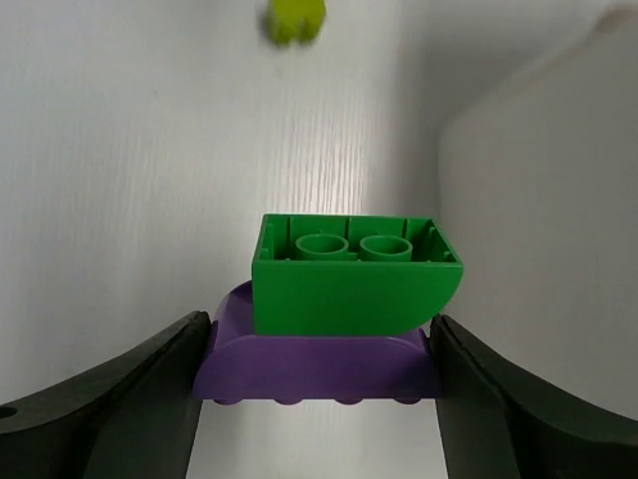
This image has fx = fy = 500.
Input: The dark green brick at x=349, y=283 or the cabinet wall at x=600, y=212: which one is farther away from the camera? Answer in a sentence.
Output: Depth comparison of the dark green brick at x=349, y=283 and the cabinet wall at x=600, y=212: the farther is the cabinet wall.
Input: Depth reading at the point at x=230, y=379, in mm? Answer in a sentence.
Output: The point at x=230, y=379 sits 117 mm from the camera.
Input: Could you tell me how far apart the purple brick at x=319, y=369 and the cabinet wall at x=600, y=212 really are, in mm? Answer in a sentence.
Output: The straight-line distance between the purple brick at x=319, y=369 and the cabinet wall at x=600, y=212 is 146 mm.
